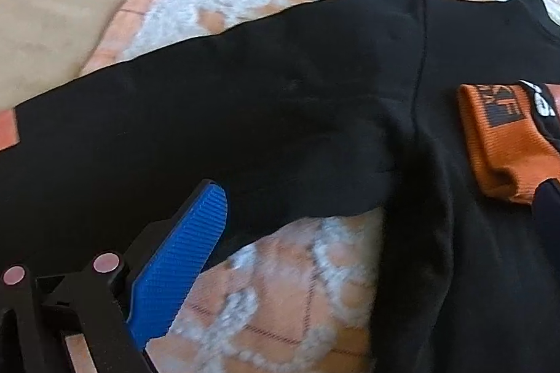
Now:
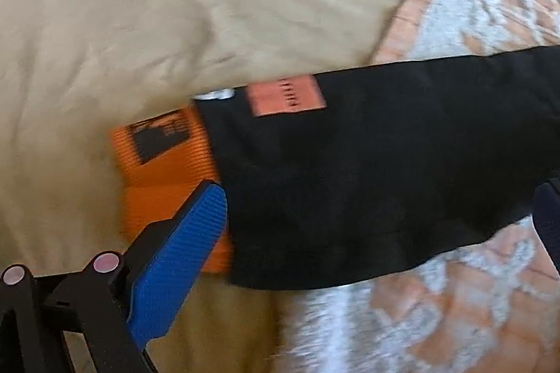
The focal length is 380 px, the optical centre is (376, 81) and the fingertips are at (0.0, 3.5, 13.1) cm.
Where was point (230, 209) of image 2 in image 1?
out of view
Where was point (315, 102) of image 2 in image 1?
[10, 138]
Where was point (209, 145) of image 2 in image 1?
out of view
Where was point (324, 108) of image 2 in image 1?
[17, 144]
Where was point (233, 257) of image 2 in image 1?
out of view
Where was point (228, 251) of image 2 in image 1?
out of view
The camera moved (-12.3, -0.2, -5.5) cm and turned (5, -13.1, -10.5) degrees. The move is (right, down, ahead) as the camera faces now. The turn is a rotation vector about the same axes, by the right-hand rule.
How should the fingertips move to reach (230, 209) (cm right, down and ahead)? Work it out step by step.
Same point in image 1: out of view, so can't triangulate
Depth ~ 15.4 cm
Right of the camera ~ -6.5 cm
Down from the camera ~ 5.7 cm
Offset = (right, down, depth) - fingertips = (-6.5, 5.7, 15.4) - (0.0, 3.5, 13.1) = (-6.5, 2.2, 2.3) cm
Would closing now pinch that exact spot? no
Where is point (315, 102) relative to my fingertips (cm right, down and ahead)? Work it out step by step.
Same point in image 1: (10, 138)
Lens distortion: too large to triangulate
Depth ~ 21.6 cm
Right of the camera = (x - centre x) * depth / focal length = (315 - 376) * 21.6 / 380 = -3.5 cm
Down from the camera = (y - centre y) * depth / focal length = (102 - 81) * 21.6 / 380 = 1.2 cm
Offset = (right, down, depth) - fingertips = (-3.5, 1.2, 21.6) - (0.0, 3.5, 13.1) = (-3.5, -2.3, 8.5) cm
Would closing now pinch that exact spot? no
